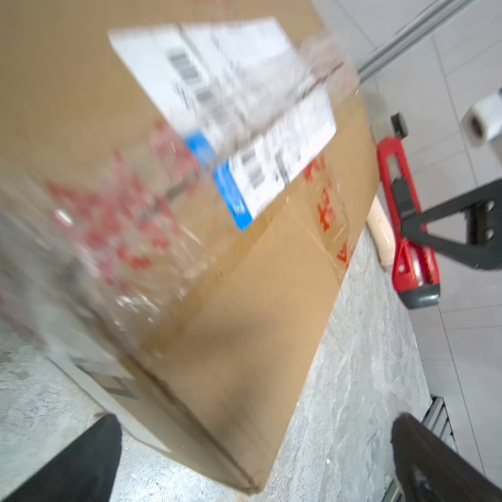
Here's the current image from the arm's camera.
1. To slide the box at (19, 124) to the nearest side edge of the photo, which way should it move, left or right?
left
2. Should the operator aim the camera further right or left to frame the box at (19, 124) in the middle?
left
